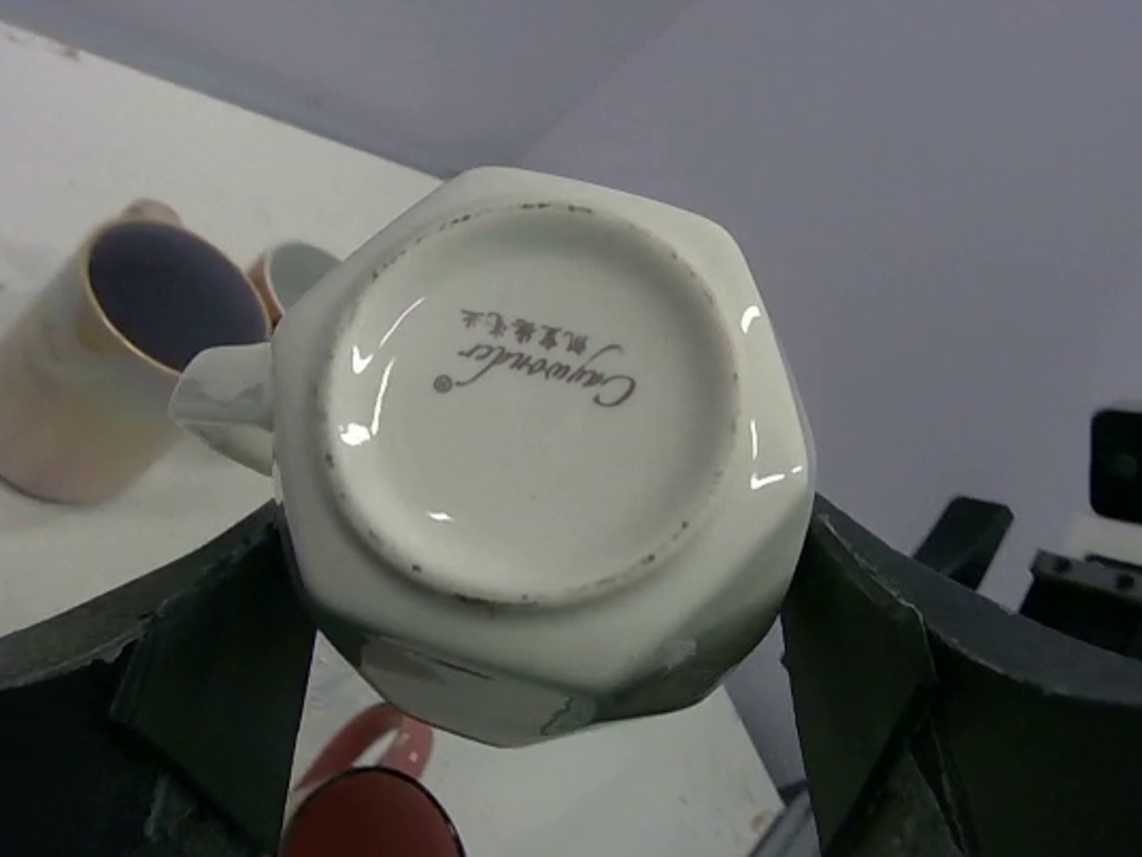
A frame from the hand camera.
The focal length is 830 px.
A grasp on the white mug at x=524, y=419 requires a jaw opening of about 0.072 meters.
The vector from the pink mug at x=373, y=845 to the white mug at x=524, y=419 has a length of 0.282 meters.
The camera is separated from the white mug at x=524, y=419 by 0.105 meters.
